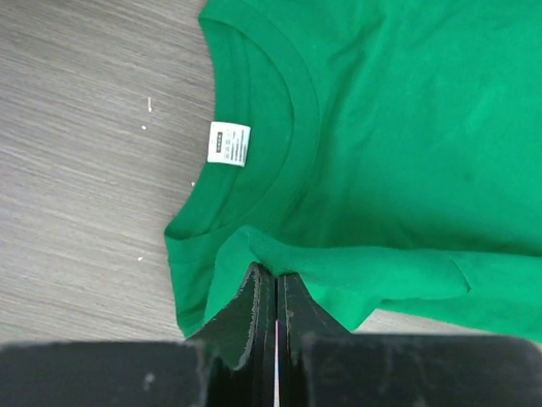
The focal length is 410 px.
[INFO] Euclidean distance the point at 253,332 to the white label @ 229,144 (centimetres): 23.6
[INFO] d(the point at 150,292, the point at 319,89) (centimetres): 20.8
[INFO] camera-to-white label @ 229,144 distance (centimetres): 30.6
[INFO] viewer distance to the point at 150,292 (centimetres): 32.5
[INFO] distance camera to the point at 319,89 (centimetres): 31.2
